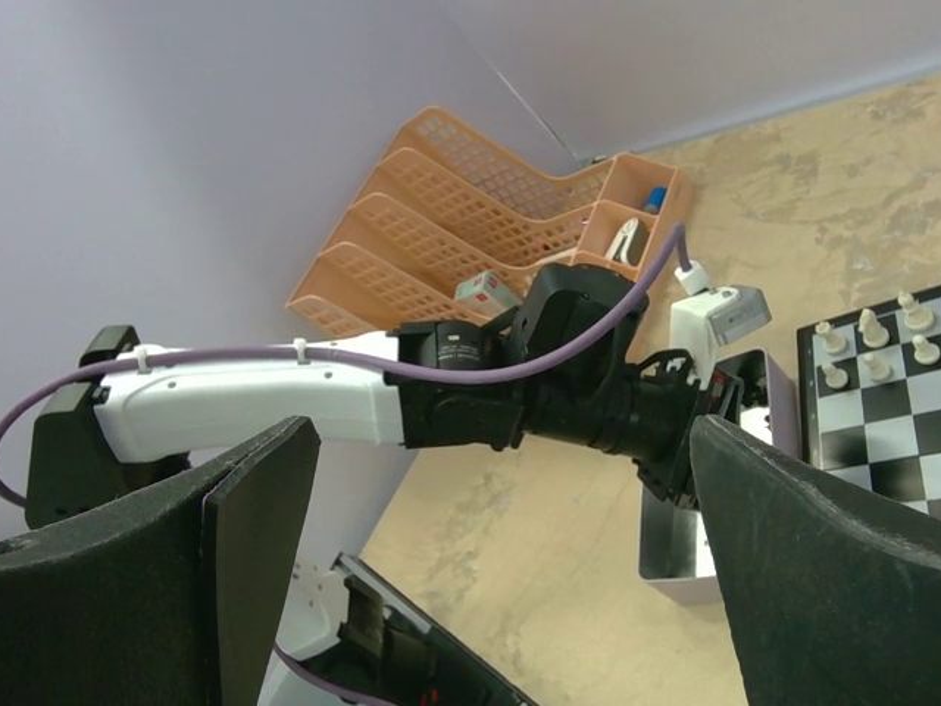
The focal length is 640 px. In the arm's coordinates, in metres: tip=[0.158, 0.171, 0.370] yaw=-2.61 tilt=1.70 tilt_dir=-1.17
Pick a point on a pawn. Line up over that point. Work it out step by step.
Pawn: at (927, 353)
Going straight down, the gripper lands: below the picture
Offset right in the picture ≈ 0.099 m
Offset up in the picture ≈ 0.239 m
Picture right, in the arm's axes = (cos(yaw), sin(yaw)) = (cos(-2.61), sin(-2.61)) = (-0.862, -0.507)
Picture up, in the arm's axes = (-sin(yaw), cos(yaw)) = (0.507, -0.862)
Move = offset right · picture right + offset up · picture up = 0.099 · (-0.862, -0.507) + 0.239 · (0.507, -0.862) = (0.036, -0.256) m
Target = tip + move = (0.158, 0.171) + (0.036, -0.256) = (0.194, -0.085) m
Distance to move = √(0.036² + (-0.256)²) = 0.259 m
Lined up already (within 0.02 m)? 0.259 ≥ 0.02, so no
